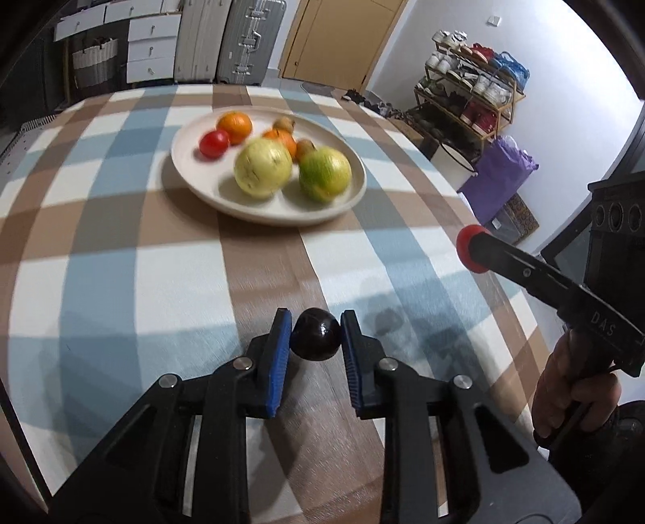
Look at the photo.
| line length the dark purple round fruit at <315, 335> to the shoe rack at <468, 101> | 1.909 m |
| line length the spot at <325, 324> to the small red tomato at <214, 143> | 0.227 m |
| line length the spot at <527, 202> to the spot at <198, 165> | 1.842 m |
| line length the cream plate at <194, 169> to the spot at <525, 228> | 1.816 m |
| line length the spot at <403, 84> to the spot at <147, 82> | 2.360 m |
